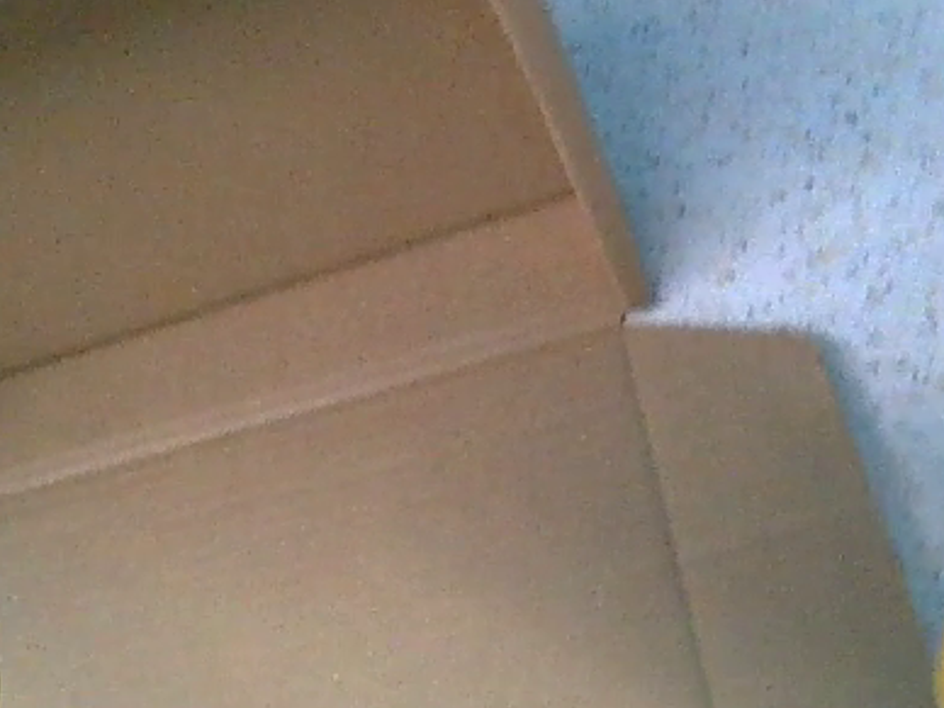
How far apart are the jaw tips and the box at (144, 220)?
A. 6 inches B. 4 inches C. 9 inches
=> C. 9 inches
